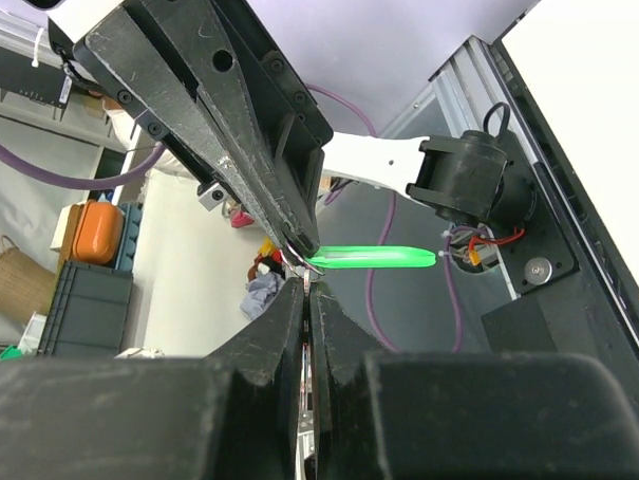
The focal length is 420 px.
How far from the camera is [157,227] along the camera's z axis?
252.4 cm

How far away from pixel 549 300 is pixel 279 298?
0.396 m

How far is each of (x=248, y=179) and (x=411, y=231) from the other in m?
0.509

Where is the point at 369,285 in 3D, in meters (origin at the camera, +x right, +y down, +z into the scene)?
(0.081, 0.075, 0.681)

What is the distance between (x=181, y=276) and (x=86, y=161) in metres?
1.151

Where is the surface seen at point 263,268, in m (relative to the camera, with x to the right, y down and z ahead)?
(-0.338, 0.168, 2.511)

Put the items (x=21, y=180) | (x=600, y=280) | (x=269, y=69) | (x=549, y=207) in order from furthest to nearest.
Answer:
(x=21, y=180), (x=549, y=207), (x=600, y=280), (x=269, y=69)

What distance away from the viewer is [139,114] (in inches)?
7.18

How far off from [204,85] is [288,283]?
0.274 ft

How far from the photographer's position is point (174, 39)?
156 mm

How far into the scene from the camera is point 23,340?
5.893 ft

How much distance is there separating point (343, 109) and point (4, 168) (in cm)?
264.3

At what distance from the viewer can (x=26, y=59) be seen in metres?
0.687

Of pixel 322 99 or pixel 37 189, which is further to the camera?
pixel 37 189

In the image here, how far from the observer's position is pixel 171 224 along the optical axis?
8.471 ft

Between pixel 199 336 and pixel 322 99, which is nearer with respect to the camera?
pixel 322 99

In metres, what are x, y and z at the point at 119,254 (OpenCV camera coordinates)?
(-1.123, 0.080, 2.317)

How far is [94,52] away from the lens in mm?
160

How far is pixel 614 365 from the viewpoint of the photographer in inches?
14.45

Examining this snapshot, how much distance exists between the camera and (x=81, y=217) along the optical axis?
2.236m

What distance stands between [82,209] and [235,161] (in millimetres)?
2473

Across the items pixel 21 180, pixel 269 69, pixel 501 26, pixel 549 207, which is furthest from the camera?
pixel 21 180

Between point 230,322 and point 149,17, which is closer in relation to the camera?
point 149,17
